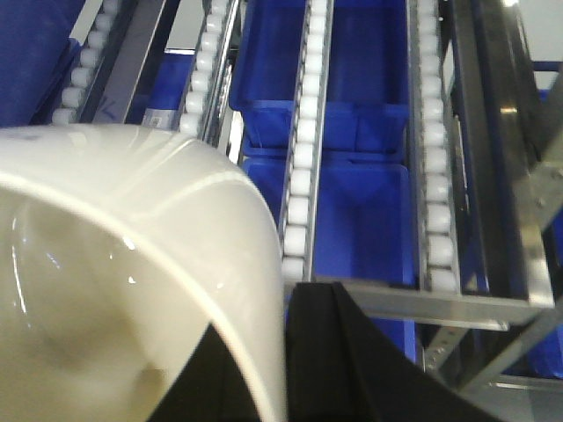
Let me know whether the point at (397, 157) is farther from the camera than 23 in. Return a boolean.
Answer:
true
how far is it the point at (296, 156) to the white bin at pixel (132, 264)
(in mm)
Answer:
365
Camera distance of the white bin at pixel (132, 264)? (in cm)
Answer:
16.0
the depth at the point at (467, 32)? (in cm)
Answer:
58.6
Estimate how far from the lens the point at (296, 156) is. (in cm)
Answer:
51.1
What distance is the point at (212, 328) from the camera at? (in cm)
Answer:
8.9
